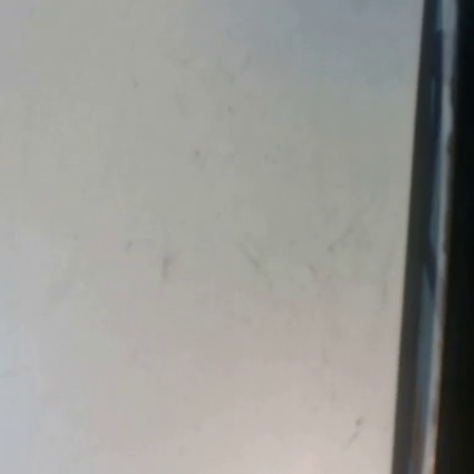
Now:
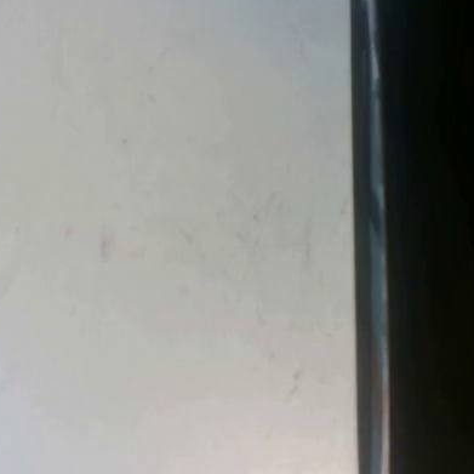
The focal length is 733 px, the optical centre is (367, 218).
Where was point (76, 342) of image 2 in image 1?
[127, 364]
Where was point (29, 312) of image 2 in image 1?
[80, 327]
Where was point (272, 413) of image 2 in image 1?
[328, 459]
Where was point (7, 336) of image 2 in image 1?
[55, 351]
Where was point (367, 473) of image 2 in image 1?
out of view
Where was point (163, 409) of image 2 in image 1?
[212, 442]
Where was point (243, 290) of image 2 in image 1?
[308, 324]
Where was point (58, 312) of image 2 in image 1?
[110, 330]
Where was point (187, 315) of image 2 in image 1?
[246, 346]
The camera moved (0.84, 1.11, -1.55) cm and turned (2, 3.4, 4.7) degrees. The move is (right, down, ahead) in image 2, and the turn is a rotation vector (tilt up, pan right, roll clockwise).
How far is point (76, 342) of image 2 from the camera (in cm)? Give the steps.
In image 1: (127, 364)
Lens distortion: small
Corrected for the turn = (127, 364) rotated by (-2, -3.4, -4.7) degrees = (90, 416)
Parallax in y = 416 - 342 = 74 px
Pixels from centre = 416 - 218 = 198 px
Depth = (focal length × move down - pixels from centre × move ahead) / parallax = (733 × 1.11 - 198 × (-1.55)) / 74 = (813.63 - (-306.9)) / 74 = 1120.53 / 74 = 15.1 cm
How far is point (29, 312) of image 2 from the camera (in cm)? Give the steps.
In image 1: (80, 327)
Lens distortion: small
Corrected for the turn = (80, 327) rotated by (-2, -3.4, -4.7) degrees = (38, 382)
Parallax in y = 382 - 312 = 70 px
Pixels from centre = 382 - 218 = 164 px
Depth = (focal length × move down - pixels from centre × move ahead) / parallax = (733 × 1.11 - 164 × (-1.55)) / 70 = (813.63 - (-254.2)) / 70 = 1067.83 / 70 = 15.3 cm
